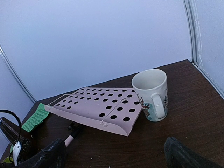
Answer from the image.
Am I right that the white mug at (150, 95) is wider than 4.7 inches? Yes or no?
no
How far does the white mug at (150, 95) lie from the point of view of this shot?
10.5 inches
